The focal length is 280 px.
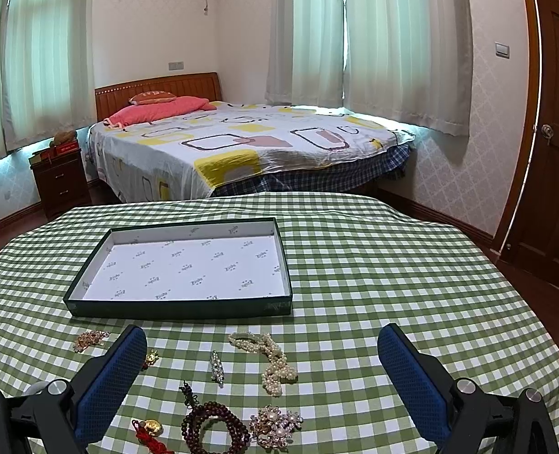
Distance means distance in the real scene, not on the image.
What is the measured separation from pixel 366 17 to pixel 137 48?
2.09 meters

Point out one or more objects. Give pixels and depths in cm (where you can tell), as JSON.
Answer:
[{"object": "small crystal clip", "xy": [216, 367], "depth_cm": 27.0}, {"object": "dark red bead bracelet", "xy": [215, 436]}, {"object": "sparkly flower brooch", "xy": [277, 426], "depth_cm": 21.2}, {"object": "pearl necklace", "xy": [272, 361]}]

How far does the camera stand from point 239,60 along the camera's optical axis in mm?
2475

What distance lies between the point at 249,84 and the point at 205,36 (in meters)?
0.89

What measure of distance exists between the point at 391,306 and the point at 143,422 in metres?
0.35

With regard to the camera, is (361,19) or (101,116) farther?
(101,116)

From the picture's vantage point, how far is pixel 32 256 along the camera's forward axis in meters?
0.45

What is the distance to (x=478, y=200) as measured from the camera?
55.56 inches

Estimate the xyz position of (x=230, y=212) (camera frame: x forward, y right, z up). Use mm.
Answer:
(598, -105, 33)

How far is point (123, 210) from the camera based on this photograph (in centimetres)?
68.2

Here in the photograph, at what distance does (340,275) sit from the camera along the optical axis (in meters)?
0.43

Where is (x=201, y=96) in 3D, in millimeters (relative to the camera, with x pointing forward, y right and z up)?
(2714, -814, 1421)

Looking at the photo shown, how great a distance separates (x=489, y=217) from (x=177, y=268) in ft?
5.78

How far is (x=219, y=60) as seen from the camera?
8.790ft

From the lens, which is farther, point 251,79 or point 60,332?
point 251,79

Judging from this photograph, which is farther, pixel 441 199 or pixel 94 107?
pixel 94 107

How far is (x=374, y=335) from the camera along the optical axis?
0.32 m

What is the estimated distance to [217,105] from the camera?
2515 millimetres
